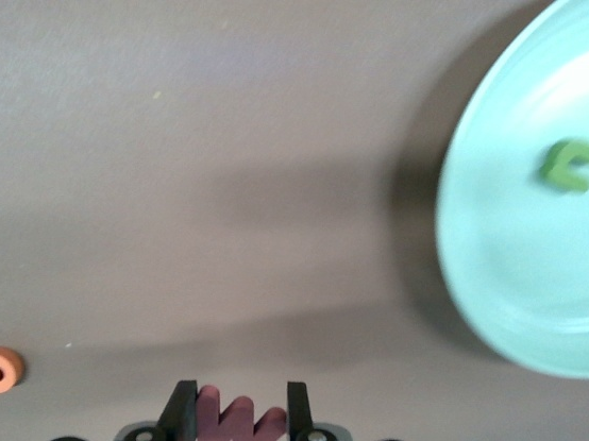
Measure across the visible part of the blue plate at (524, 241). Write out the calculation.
Real size ≈ 15.7 cm
Edges: (522, 32), (522, 365)
Size in the image = 365 − 32 = 333 px
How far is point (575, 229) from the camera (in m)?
0.217
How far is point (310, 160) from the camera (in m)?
0.203
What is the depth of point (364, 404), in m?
0.247
